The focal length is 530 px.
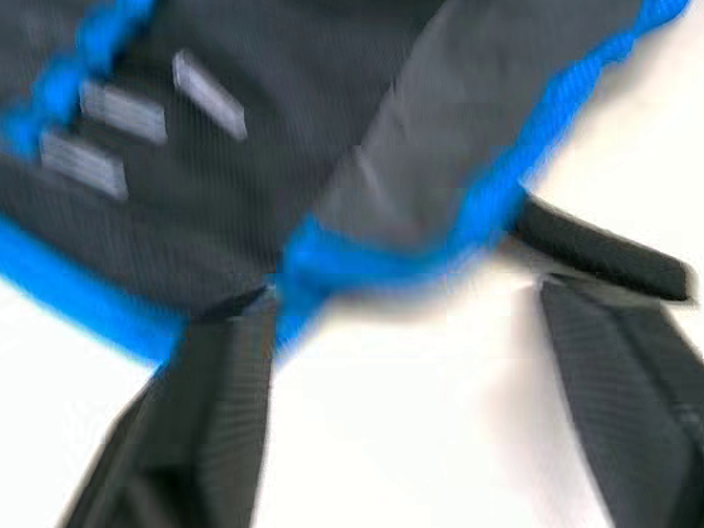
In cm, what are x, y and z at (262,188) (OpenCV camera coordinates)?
(-2.0, -1.7, 11.8)

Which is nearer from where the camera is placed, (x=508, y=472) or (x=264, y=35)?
(x=508, y=472)

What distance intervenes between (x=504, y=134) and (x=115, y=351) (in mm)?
97

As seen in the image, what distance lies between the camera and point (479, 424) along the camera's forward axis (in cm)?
10.0

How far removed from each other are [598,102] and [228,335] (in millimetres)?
93

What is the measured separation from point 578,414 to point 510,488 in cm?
1.9

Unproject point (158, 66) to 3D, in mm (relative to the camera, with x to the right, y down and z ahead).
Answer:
(-51, -52, 137)

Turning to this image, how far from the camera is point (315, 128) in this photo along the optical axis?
122 millimetres

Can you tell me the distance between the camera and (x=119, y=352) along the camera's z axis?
0.380ft

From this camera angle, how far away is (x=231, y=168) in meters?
0.12

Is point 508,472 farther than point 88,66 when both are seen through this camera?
No

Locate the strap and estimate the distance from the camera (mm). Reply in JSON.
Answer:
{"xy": [602, 244], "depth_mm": 99}

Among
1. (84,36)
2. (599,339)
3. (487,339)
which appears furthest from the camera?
(84,36)

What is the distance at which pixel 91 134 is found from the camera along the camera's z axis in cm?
13.4

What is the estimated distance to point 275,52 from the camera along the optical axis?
130mm

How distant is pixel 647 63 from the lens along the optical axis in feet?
0.37

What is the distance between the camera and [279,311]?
0.327 ft
